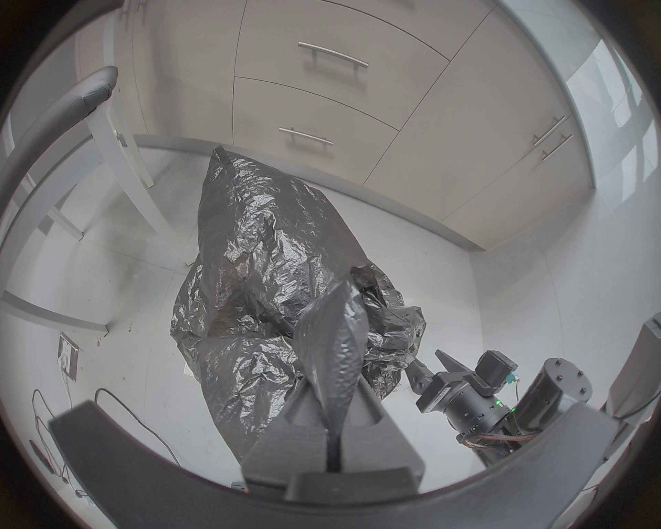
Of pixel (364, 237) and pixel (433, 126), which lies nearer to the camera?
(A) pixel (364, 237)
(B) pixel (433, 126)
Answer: (B)
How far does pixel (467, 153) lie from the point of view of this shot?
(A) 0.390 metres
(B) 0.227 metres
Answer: (A)
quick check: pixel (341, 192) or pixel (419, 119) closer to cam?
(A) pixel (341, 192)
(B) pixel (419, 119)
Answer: (B)
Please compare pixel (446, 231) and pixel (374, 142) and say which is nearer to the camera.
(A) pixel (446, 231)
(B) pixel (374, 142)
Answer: (B)
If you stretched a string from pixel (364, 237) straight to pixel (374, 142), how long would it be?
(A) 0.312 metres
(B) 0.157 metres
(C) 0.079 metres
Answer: (A)
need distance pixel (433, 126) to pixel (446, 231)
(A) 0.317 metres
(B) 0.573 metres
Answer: (B)
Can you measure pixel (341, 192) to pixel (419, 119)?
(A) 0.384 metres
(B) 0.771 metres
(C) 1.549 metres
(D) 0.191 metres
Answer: (A)
